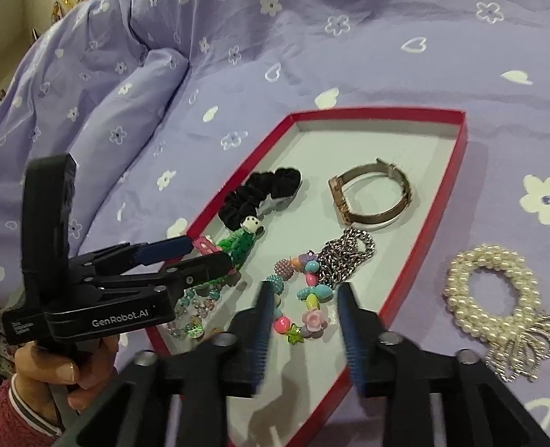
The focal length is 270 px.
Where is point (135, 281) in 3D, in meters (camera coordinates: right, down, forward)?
(-0.085, 0.035, 0.141)

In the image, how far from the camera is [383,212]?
171 millimetres

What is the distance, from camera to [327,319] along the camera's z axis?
15.7 centimetres

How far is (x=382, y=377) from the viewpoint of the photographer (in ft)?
0.214

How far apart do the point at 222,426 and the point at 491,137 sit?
0.249 m

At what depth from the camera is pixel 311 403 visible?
12.6 cm

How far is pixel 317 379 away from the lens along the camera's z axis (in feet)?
0.441

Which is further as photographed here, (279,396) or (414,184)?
(414,184)

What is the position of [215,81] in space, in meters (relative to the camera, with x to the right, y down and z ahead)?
(-0.136, -0.310, 0.513)

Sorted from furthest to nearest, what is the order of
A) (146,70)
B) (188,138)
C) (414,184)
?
(146,70) → (188,138) → (414,184)

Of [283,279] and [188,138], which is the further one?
[188,138]

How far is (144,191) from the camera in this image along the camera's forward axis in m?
0.449

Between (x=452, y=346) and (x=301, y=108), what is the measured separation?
0.328 metres

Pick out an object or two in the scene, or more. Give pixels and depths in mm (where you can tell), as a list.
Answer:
- colourful bead-and-chain bracelet [309, 291]
- silver tassel [493, 300]: 106 mm
- pillow [59, 132]
- red-rimmed tray [424, 140]: 197 mm

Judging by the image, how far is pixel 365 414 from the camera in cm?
10.8

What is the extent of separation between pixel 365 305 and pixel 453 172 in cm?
10.9

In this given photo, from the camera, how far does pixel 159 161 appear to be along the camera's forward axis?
486 millimetres
